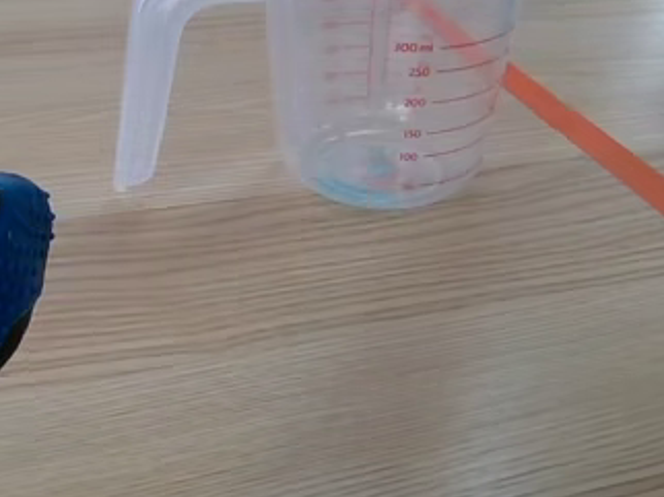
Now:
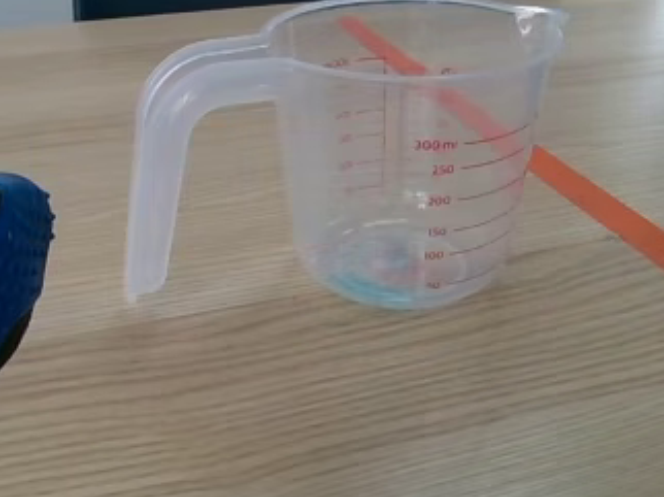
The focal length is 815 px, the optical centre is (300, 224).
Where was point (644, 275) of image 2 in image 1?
[609, 191]
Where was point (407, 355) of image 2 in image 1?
[378, 250]
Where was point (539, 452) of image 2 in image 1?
[493, 336]
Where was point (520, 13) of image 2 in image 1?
out of view
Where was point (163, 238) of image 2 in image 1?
[154, 131]
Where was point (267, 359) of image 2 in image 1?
[247, 247]
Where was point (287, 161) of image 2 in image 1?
[275, 63]
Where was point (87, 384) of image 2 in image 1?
[77, 261]
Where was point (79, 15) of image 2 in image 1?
out of view
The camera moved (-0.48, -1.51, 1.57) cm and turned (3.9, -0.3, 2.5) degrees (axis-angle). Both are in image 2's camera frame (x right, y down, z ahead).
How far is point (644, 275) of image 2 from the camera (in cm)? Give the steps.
Same point in image 1: (609, 191)
Lens distortion: small
Without the rotation = (609, 191) rotated by (-3.9, 0.3, -2.5) degrees = (613, 233)
Shift in y = 233 − 275 = -42 px
Pixels from centre = 233 − 224 = 9 px
Depth = (focal length × move down − pixels from centre × move ahead) ÷ shift = (815 × (-1.51) − 9 × 1.57) ÷ (-42) = (-1230.65 − 14.13) ÷ (-42) = -1244.78 ÷ (-42) = 29.6 cm
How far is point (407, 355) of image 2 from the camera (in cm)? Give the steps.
Same point in image 1: (378, 250)
Lens distortion: small
Without the rotation = (378, 250) rotated by (-3.9, 0.3, -2.5) degrees = (385, 302)
Shift in y = 302 − 355 = -53 px
Pixels from centre = 302 − 224 = 78 px
Depth = (focal length × move down − pixels from centre × move ahead) ÷ shift = (815 × (-1.51) − 78 × 1.57) ÷ (-53) = (-1230.65 − 122.46) ÷ (-53) = -1353.11 ÷ (-53) = 25.5 cm
